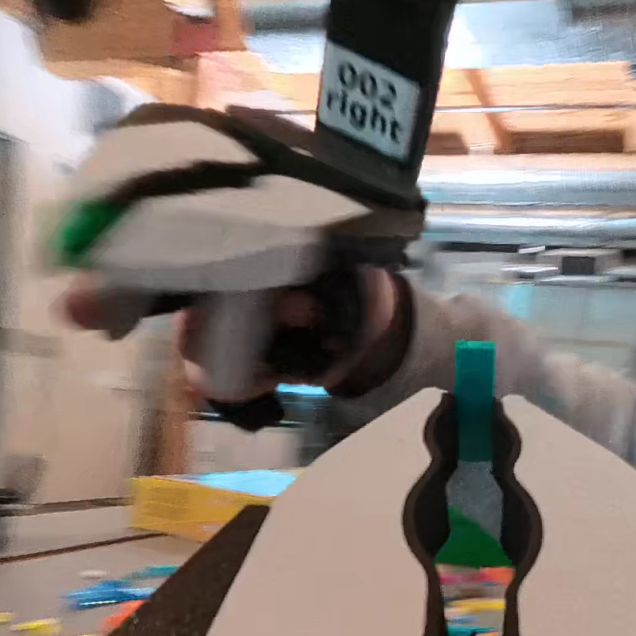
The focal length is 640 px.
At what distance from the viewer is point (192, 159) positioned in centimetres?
19.4

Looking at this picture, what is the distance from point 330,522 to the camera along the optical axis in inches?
3.52

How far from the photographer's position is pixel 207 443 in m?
5.04

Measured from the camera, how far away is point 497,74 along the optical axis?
462.7 centimetres

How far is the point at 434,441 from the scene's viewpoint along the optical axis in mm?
108
